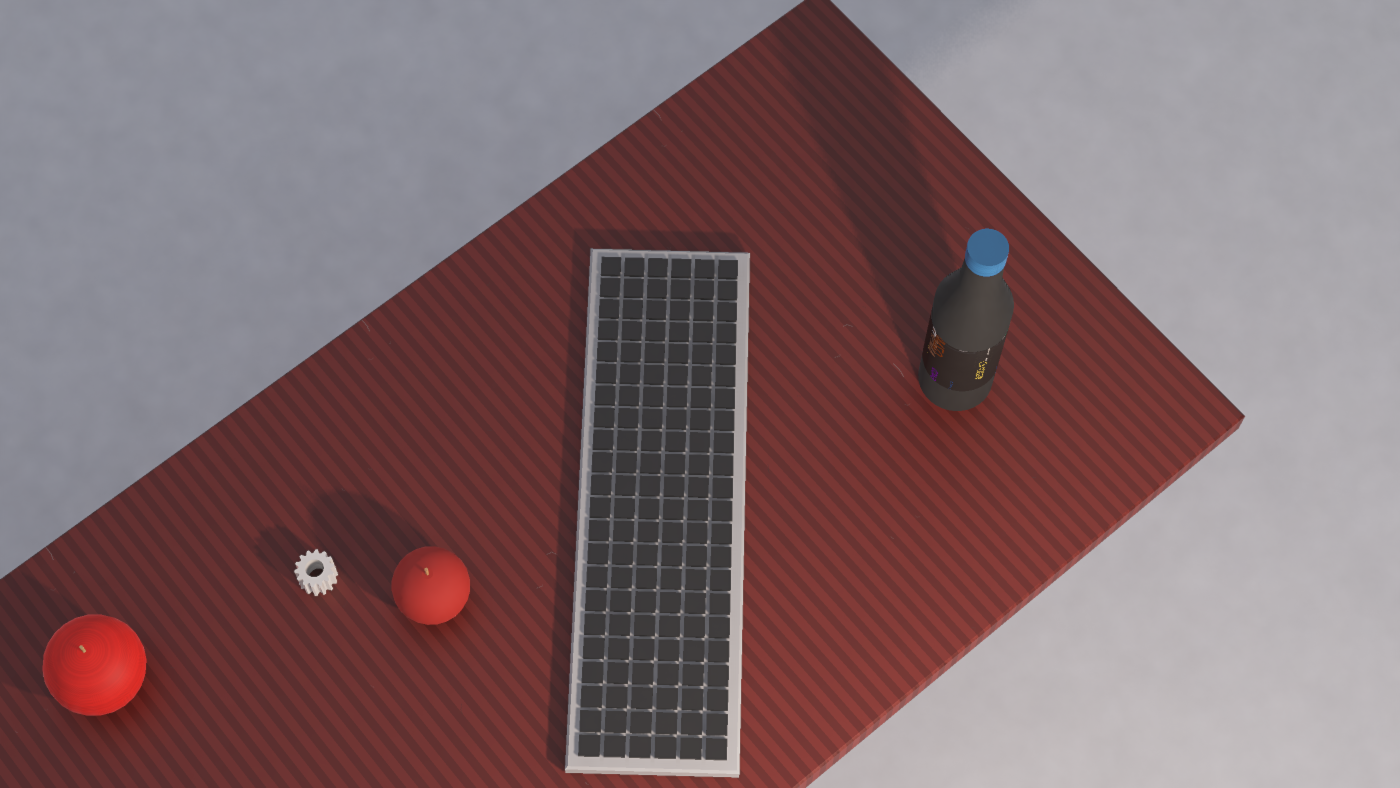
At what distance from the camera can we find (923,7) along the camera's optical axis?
2.798 metres

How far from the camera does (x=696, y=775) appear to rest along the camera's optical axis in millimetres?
1823

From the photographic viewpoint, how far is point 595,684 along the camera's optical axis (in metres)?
1.840

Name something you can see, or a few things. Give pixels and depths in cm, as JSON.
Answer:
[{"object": "keyboard", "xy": [661, 516], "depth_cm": 189.4}, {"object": "gear", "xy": [313, 564], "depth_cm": 188.1}]

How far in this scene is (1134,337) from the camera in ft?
6.470

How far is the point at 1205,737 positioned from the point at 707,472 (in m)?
0.802

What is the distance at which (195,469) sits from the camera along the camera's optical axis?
192.2 cm

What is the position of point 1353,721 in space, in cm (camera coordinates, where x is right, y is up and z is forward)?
(66.2, -33.2, 246.7)

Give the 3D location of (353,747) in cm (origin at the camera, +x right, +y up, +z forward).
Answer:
(-26.1, -26.6, 183.4)

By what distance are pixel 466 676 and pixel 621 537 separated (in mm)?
159

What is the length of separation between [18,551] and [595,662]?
3.059ft

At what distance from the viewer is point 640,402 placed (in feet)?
6.339

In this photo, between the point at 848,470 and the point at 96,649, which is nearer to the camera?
the point at 96,649

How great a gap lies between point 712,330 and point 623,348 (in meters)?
0.073

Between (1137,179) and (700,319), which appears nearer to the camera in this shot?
(700,319)

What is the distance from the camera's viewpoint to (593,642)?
1850mm

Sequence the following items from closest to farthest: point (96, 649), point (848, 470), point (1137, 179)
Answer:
1. point (96, 649)
2. point (848, 470)
3. point (1137, 179)

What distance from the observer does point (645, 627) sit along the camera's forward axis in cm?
185.5
